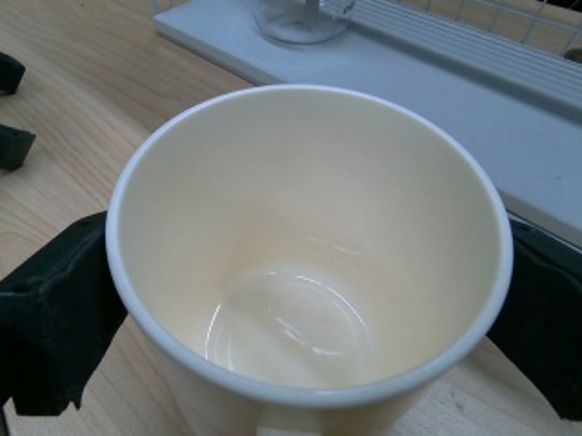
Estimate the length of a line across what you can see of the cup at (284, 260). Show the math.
Physical size ≈ 7.2 cm
Opposite edges: (108, 260), (511, 260)
Size in the image = 511 - 108 = 403 px
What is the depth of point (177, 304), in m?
0.11
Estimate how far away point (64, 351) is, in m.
0.07
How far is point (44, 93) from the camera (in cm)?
27.0
